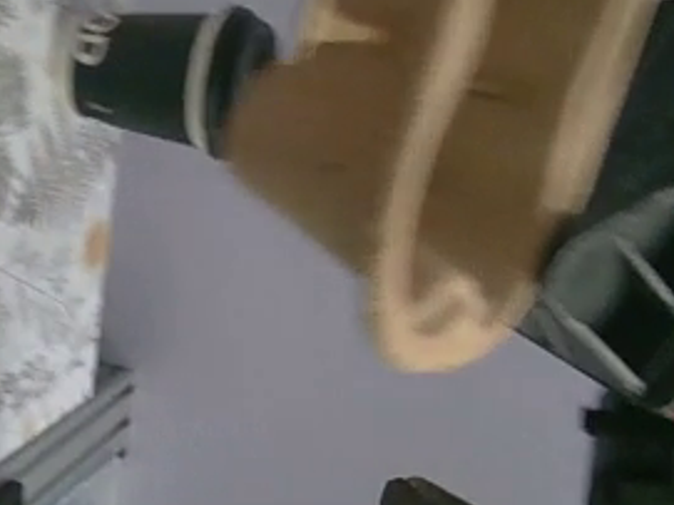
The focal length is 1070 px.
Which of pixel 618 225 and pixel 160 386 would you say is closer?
pixel 618 225

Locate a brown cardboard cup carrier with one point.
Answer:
[471, 65]

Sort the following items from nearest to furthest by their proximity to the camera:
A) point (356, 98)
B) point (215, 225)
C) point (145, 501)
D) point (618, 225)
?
point (356, 98) → point (618, 225) → point (215, 225) → point (145, 501)

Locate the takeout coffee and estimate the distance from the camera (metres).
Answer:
[172,70], 0.619 metres

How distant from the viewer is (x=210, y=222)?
2.807 feet

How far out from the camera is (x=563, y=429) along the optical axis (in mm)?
832

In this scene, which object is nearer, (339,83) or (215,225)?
(339,83)

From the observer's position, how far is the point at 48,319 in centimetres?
70.3

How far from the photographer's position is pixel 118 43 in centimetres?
63.7

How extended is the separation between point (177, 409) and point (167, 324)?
7.4cm

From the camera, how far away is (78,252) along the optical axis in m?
0.734

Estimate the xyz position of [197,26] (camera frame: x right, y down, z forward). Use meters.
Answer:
(-0.082, -0.130, 0.626)

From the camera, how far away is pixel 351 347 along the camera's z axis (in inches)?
33.63

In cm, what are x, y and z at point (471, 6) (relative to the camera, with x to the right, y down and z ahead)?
(1.8, -3.5, 16.6)

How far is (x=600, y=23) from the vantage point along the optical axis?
22.0cm

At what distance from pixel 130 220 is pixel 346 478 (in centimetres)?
27.3

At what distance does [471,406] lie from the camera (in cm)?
84.2

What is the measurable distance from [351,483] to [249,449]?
0.087m

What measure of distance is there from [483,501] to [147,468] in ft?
0.915
